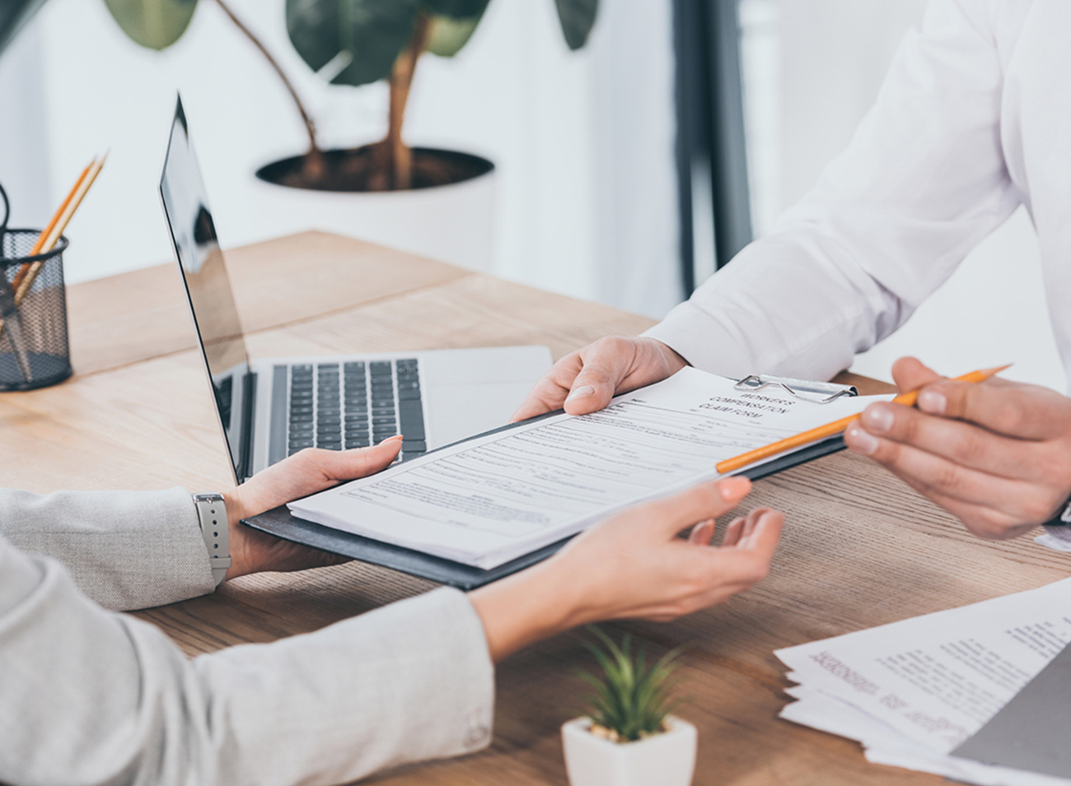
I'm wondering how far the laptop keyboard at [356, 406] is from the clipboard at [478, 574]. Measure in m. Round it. 0.36 m
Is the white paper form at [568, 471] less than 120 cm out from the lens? Yes
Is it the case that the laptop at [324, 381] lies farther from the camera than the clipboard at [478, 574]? Yes
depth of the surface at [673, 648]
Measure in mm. 893 mm
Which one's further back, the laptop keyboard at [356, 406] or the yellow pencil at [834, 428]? The laptop keyboard
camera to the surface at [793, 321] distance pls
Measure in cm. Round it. 119 cm
